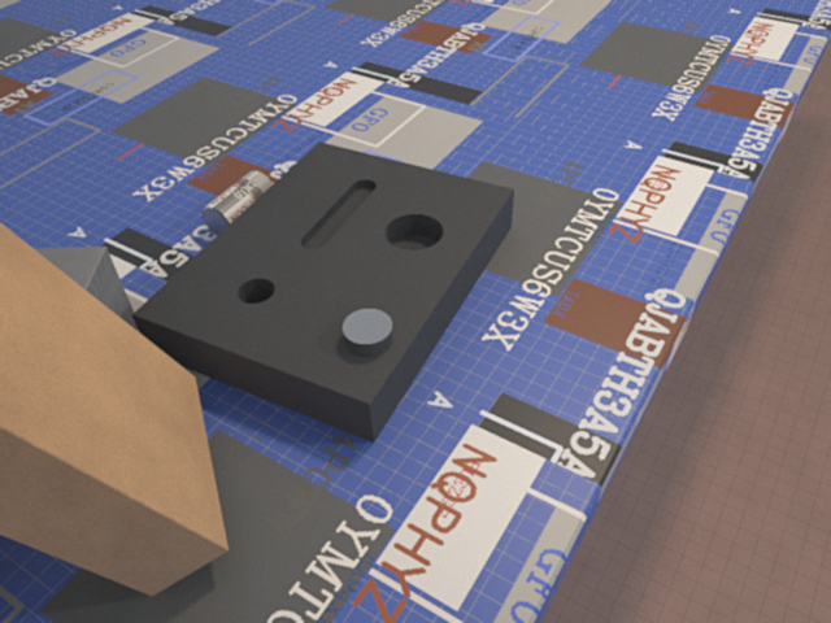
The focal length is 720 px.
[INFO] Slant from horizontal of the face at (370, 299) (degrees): 0
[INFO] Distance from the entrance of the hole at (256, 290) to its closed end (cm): 1.7
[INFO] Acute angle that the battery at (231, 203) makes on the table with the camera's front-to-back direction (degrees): 31
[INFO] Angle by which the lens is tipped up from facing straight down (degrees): 46
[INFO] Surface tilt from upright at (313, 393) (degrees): 0
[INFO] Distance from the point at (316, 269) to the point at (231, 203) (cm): 10.7
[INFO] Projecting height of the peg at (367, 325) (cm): 1.0
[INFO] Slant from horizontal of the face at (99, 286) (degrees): 90
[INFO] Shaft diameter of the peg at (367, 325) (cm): 2.6
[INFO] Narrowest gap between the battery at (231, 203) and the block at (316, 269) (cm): 1.3
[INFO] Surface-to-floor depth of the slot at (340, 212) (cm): 0.7
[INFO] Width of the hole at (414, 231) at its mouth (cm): 3.7
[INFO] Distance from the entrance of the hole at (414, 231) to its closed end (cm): 1.8
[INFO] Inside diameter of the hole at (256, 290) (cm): 2.2
